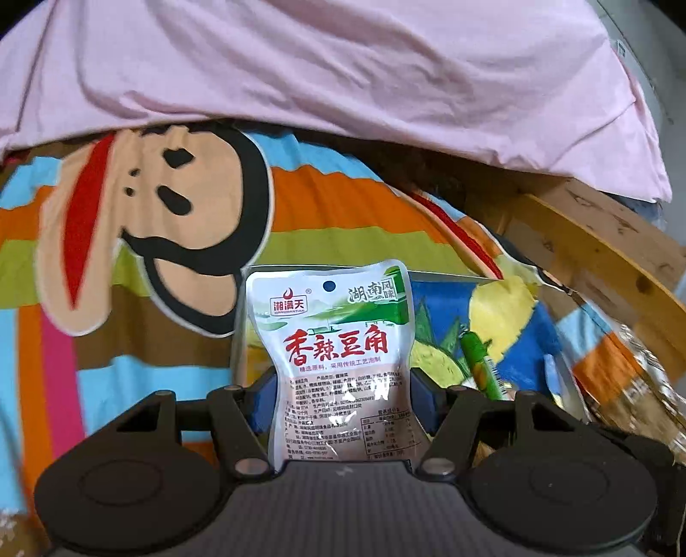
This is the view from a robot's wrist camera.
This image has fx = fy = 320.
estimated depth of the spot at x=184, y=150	32.1 cm
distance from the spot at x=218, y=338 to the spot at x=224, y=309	3.1 cm
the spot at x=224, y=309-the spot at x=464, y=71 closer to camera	The spot at x=224, y=309
